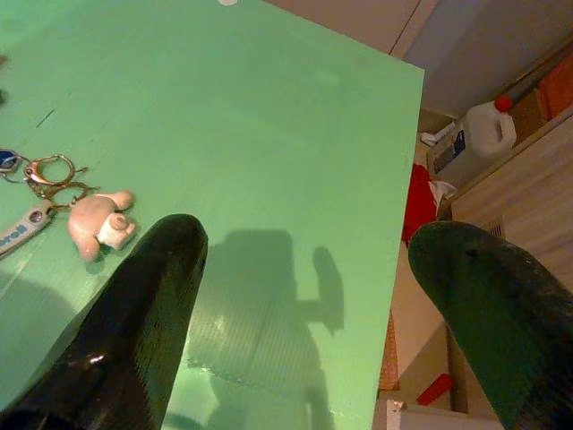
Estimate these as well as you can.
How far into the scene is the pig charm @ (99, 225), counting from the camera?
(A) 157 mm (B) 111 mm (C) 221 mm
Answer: C
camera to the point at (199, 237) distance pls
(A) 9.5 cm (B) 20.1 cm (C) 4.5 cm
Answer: A
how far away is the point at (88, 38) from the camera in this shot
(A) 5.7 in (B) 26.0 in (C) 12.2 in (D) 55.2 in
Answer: C
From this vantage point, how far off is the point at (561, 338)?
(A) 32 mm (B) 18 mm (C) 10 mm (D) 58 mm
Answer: D
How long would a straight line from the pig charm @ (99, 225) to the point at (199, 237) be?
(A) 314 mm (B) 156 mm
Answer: B
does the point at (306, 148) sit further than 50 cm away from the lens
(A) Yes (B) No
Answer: B
